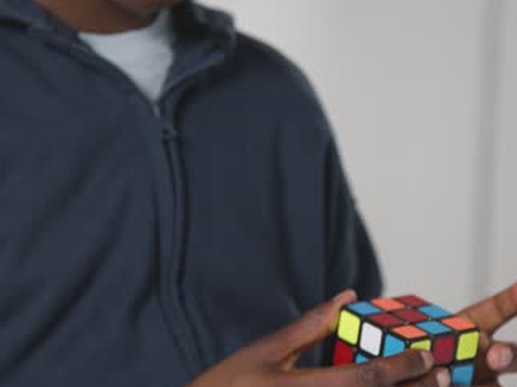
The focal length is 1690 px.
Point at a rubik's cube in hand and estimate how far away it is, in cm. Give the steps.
Location: (407, 333)
Edges: (338, 323), (477, 344)
Size in the image = sqrt((477 - 338)^2 + (344 - 323)^2) = 141 px
Real size: about 8.0 cm
Distance = focal length * real size / size in the image = 1690 * 8.0 / 141 = 95.9 cm
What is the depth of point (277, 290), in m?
1.112
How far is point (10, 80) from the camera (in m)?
1.013
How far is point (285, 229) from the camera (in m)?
1.128
